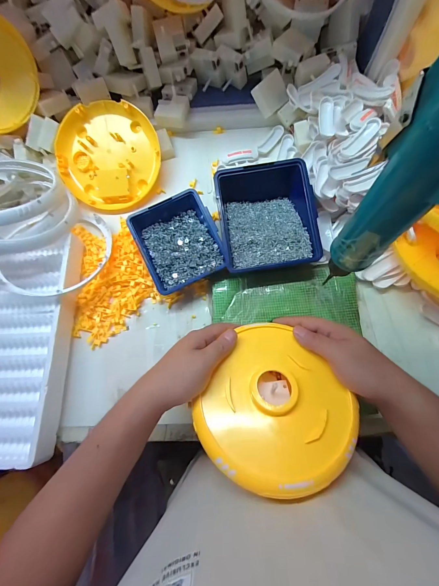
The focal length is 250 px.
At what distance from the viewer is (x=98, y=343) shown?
0.402 metres

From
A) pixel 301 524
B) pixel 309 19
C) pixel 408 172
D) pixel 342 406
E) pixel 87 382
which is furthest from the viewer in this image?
pixel 309 19

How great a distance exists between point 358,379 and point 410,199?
0.637ft

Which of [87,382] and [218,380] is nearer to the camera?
[218,380]

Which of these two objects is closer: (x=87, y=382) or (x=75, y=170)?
(x=87, y=382)

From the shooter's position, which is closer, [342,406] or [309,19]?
[342,406]

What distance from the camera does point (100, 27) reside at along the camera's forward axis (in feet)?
1.420

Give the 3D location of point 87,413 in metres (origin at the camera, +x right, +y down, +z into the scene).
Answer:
(-0.202, 0.185, 0.385)

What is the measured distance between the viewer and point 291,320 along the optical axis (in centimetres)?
34.2

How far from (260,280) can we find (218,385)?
18.5 cm

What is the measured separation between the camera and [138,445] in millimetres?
275

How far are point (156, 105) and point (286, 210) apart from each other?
0.338 m

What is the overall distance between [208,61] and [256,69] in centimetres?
9.7

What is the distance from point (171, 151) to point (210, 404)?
464mm

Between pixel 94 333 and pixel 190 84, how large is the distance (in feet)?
1.665

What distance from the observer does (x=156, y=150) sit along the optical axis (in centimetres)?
44.8

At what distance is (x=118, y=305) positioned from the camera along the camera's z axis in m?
0.414

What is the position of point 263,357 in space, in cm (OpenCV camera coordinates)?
(5.3, 7.9, 30.3)

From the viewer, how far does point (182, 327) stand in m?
0.403

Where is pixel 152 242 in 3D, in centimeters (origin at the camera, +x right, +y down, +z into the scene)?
(-10.9, -8.1, 40.5)

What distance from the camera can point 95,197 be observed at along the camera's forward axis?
0.473 meters

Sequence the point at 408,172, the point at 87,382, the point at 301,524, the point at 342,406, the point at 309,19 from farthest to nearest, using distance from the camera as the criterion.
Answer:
the point at 309,19
the point at 87,382
the point at 342,406
the point at 301,524
the point at 408,172

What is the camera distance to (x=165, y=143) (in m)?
0.487
